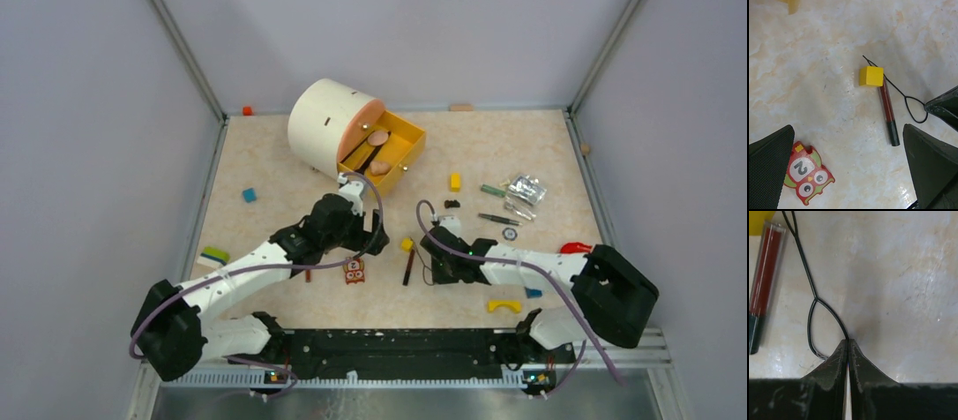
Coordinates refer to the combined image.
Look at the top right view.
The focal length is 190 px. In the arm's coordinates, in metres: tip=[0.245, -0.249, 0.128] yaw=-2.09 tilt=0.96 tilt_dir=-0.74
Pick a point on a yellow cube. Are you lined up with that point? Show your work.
Yellow cube: pixel (871, 75)
Going straight down, the gripper lands at: (822, 122)
Gap right in the picture ~ 0.059 m
Gap up in the picture ~ 0.064 m
Picture right, in the arm's axes = (cos(yaw), sin(yaw)) = (cos(-2.09), sin(-2.09)) = (-0.496, -0.868)
Picture up, in the arm's axes = (-sin(yaw), cos(yaw)) = (0.868, -0.496)
Move = gap right * picture right + gap up * picture up = 0.059 * (-0.496, -0.868) + 0.064 * (0.868, -0.496) = (0.026, -0.083) m
Goal = tip + move = (0.245, -0.249) + (0.026, -0.083) = (0.271, -0.332) m
Length of the move = sqrt(0.026**2 + (-0.083)**2) = 0.087 m
Lined up (within 0.02 m)? 0.087 >= 0.02, so no
